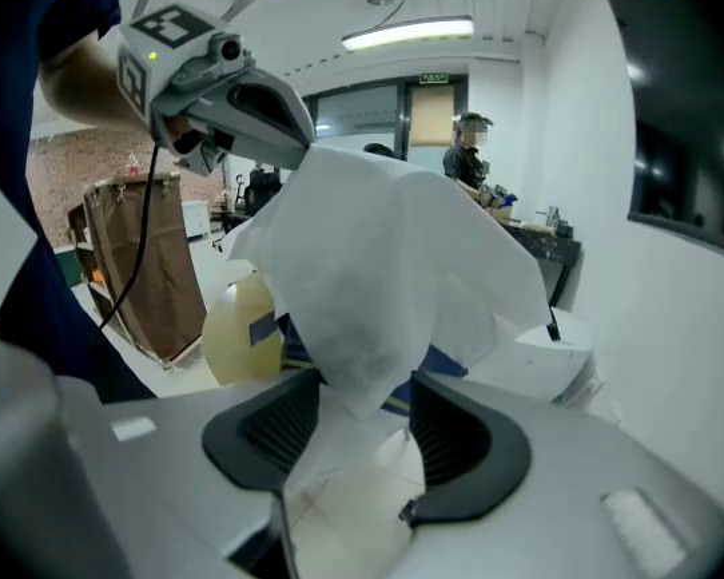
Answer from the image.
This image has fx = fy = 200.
(1) Which lies at the greater depth: point column 501, row 129 or point column 547, row 198? Tell me briefly.
Solution: Farther: point column 501, row 129
(2) Is point column 548, row 217 in excess of 2.6 meters from the lens? Write 1 for yes and 0 for no.
Solution: 0
(3) Give an estimate of the distance between point column 193, row 193 and point column 547, row 198. Tell me briefly.
Solution: They're about 5.56 meters apart.
